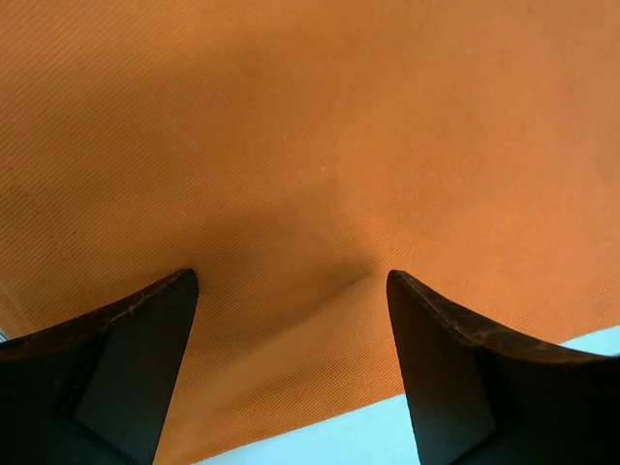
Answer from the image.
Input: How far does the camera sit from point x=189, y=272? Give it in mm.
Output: about 145 mm
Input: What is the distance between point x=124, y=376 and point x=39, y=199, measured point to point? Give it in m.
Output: about 0.074 m
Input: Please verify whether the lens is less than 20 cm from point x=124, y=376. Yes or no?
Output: yes
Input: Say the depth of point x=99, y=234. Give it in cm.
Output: about 13.7 cm
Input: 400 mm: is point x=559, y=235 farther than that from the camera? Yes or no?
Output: no
